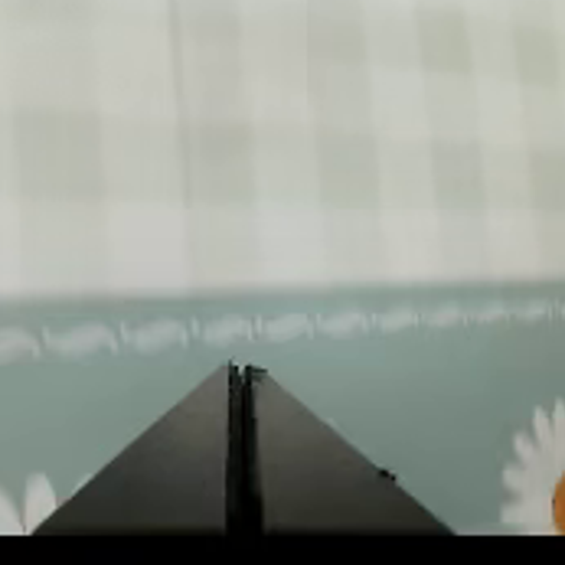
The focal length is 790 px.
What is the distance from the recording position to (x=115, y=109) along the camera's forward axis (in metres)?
0.36

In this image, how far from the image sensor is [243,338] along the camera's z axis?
0.38 metres

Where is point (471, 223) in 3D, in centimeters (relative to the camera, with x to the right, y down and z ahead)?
(11.1, -3.5, 46.6)

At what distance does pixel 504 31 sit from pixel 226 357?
28.0cm

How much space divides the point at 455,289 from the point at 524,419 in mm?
90

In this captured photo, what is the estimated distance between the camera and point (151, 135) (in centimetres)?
36.7

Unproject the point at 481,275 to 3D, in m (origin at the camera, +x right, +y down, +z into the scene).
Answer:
(0.117, -0.004, 0.466)

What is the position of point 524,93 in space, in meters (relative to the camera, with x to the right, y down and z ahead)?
(0.152, -0.120, 0.498)

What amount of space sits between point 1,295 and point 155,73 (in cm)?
12.7

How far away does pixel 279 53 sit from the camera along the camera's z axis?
406 mm

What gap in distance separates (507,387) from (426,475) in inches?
3.10

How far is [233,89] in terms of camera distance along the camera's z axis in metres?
0.39

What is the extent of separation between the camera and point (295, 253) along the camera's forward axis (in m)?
0.40

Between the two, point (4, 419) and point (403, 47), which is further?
point (403, 47)

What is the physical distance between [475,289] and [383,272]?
6.6 centimetres

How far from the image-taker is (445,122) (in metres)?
0.46

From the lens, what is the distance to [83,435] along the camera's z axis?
0.34 meters

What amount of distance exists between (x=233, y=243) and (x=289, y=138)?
0.213 ft

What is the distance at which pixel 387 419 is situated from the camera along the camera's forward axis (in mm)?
421

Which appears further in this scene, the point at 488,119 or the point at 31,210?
the point at 488,119
